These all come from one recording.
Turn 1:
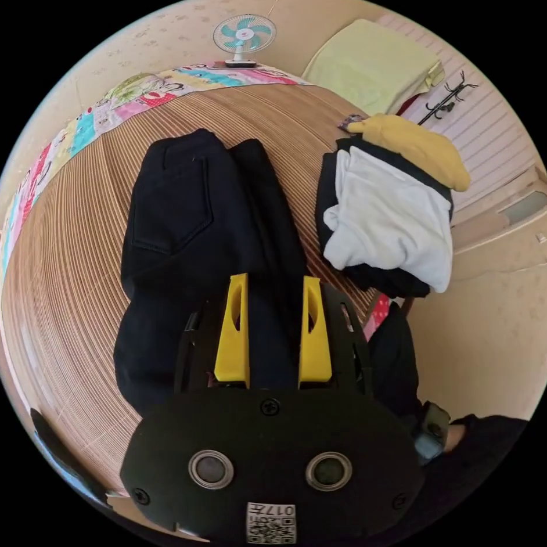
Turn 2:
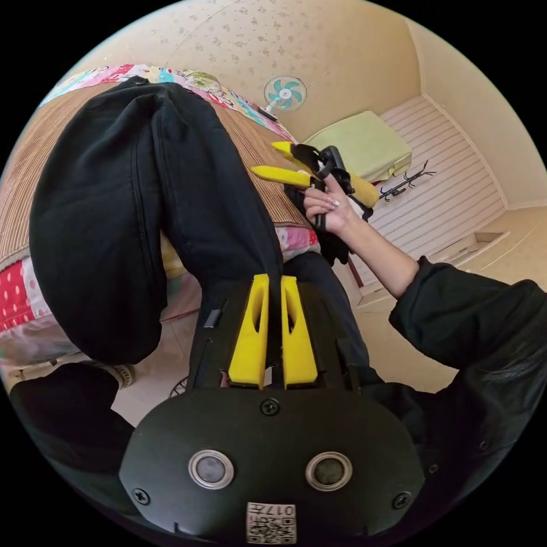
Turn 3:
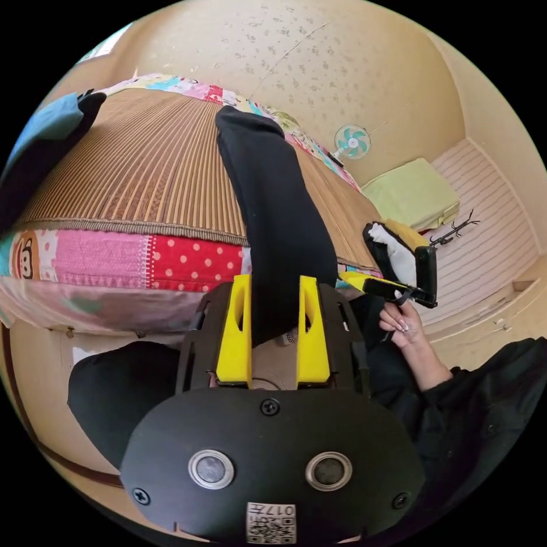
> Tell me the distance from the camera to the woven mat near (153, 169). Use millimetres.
163 mm
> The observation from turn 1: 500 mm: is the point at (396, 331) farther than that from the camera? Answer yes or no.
no
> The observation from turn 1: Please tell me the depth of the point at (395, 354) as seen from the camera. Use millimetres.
259 mm
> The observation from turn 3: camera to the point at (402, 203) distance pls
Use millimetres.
1442 mm
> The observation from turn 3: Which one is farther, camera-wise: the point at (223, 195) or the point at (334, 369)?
the point at (223, 195)
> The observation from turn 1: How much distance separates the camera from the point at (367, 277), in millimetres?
250 mm
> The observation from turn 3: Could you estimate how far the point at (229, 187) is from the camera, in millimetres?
228 mm
